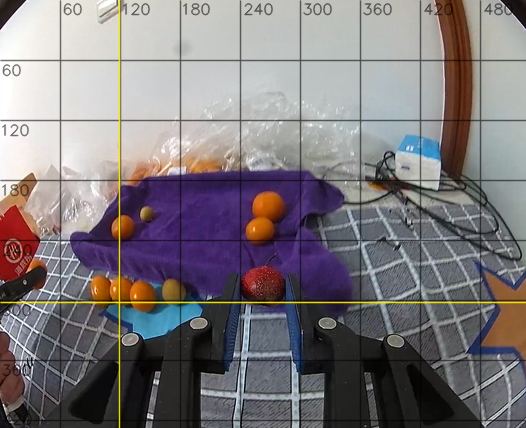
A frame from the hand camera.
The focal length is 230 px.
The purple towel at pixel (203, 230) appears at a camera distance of 304 mm.
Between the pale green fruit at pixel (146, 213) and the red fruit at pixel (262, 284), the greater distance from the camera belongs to the pale green fruit.
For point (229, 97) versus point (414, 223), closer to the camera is point (414, 223).
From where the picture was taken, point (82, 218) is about 371 mm away.
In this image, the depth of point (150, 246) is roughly 290 mm.
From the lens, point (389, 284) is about 191 mm away.
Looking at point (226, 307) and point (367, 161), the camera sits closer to point (226, 307).
